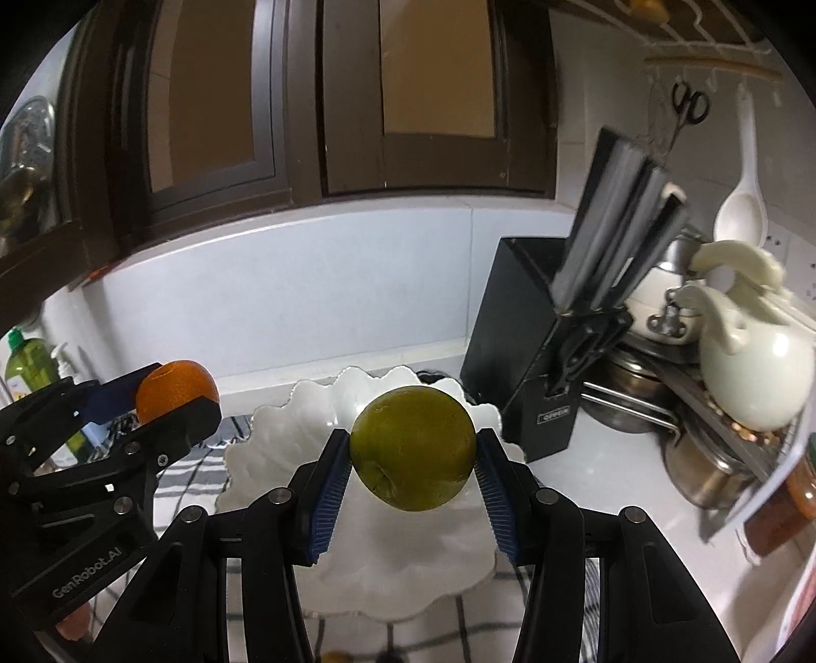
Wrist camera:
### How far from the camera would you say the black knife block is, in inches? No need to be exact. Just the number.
11

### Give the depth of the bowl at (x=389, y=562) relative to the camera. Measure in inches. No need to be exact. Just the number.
9

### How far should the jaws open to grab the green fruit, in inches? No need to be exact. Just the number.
2

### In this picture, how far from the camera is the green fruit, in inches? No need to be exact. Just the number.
4

